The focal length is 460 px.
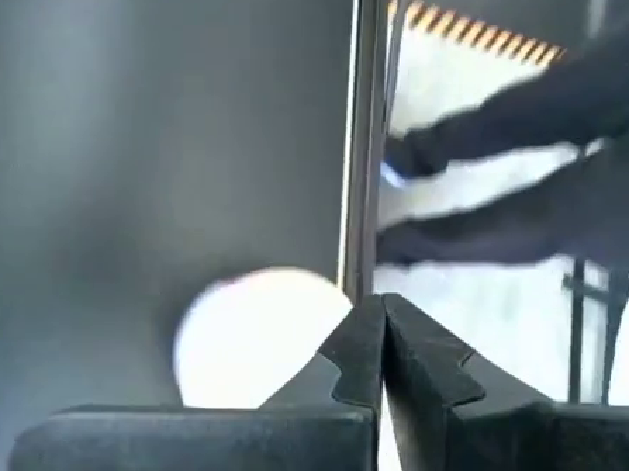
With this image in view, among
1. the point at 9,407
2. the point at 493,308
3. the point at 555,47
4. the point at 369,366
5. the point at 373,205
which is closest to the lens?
the point at 369,366

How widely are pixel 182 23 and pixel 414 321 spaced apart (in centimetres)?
21.1

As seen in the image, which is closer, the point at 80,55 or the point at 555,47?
the point at 80,55

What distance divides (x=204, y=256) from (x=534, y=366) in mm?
1502

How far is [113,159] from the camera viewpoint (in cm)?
22.0

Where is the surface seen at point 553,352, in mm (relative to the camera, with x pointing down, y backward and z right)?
(396, -1487, 811)

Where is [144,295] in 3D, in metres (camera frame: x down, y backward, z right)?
(0.029, -0.226, -0.082)

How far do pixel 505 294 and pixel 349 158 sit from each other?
1.270 meters

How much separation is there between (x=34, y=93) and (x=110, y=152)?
3.8 cm

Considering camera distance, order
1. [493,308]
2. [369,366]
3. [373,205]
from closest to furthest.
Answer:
[369,366] → [373,205] → [493,308]

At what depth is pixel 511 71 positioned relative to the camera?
1515mm

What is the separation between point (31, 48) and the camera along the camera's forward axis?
0.206 m

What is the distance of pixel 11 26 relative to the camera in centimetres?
20.3

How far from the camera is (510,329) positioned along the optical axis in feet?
4.594

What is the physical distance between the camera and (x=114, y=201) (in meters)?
0.220

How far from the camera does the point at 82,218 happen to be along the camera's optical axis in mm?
214

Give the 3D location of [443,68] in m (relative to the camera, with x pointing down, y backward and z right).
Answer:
(-0.518, -1.385, 0.401)

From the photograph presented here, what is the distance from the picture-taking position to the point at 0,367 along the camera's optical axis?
200 millimetres

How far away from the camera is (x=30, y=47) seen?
206 millimetres

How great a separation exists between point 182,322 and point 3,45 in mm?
145

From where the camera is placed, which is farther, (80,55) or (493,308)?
(493,308)

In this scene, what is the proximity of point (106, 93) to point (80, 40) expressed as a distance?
25 millimetres

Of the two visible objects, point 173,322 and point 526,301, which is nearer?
point 173,322
